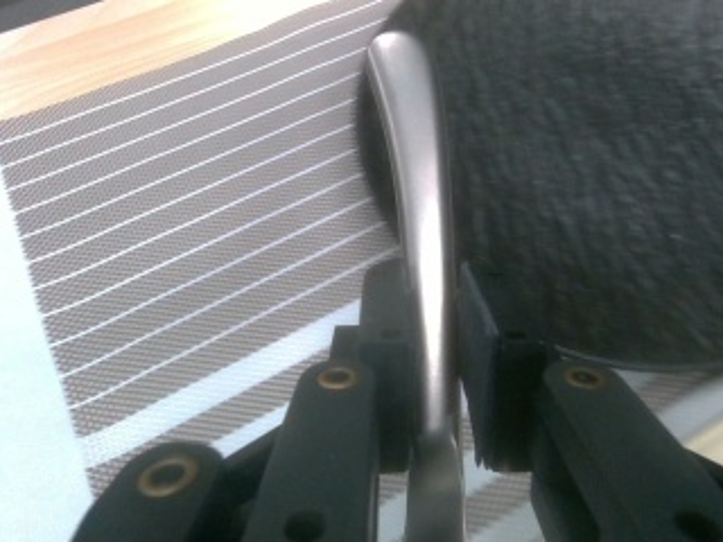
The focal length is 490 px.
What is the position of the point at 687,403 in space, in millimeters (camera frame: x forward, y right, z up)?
(167, 116, -47)

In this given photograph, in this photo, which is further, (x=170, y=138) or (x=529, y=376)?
(x=170, y=138)

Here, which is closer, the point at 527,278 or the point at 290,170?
the point at 527,278

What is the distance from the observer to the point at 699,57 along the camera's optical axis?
21.3cm

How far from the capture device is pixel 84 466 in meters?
0.170

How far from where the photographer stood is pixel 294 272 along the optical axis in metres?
0.196

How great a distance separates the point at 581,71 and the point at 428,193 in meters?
0.167

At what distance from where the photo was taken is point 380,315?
3.41 inches

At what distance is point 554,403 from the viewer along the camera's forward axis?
66mm

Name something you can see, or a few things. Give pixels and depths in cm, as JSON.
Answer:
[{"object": "metal utensil handle", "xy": [419, 226], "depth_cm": 9.3}]

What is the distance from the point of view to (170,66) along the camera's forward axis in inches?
9.36

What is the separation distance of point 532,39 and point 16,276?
241mm

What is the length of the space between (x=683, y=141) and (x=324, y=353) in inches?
6.88

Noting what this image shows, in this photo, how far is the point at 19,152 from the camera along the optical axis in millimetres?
221

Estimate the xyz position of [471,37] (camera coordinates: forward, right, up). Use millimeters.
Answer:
(220, 50, 106)

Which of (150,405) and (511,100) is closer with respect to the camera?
(150,405)

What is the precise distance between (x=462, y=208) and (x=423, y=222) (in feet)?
0.331

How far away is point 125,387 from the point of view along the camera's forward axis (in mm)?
180
